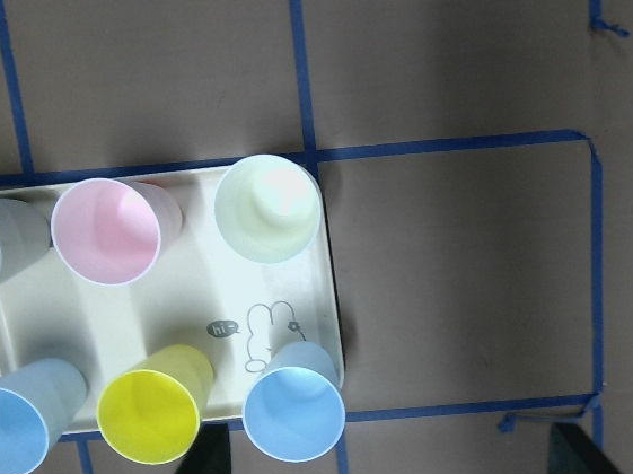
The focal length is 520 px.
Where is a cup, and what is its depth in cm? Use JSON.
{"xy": [36, 401], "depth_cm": 39.5}
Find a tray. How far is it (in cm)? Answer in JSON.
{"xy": [213, 300], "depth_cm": 46.2}
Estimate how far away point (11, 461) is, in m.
0.401
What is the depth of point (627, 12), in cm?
41.9
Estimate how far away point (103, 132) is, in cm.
43.6
